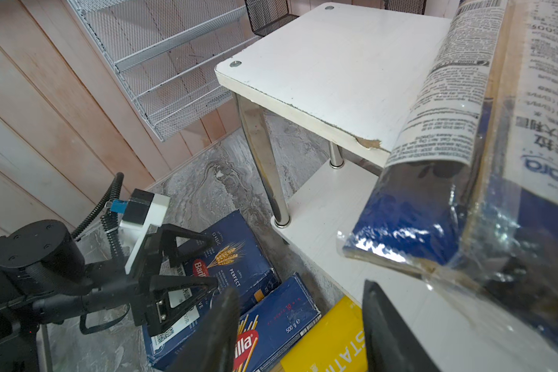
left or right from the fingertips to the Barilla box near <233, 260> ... left
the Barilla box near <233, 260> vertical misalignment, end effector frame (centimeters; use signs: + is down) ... 25.1
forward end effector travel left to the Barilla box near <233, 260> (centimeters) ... 24.4
